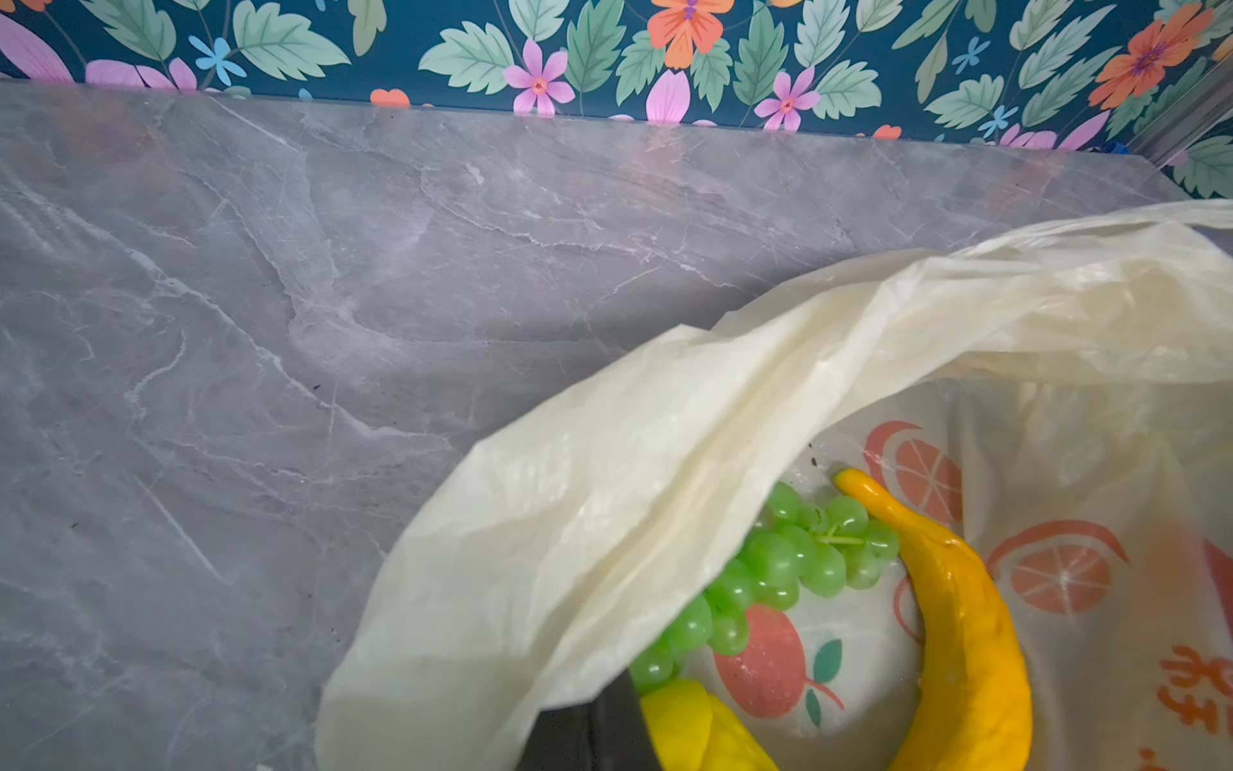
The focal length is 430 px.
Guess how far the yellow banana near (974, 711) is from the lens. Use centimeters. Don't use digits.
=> Sixteen centimetres.
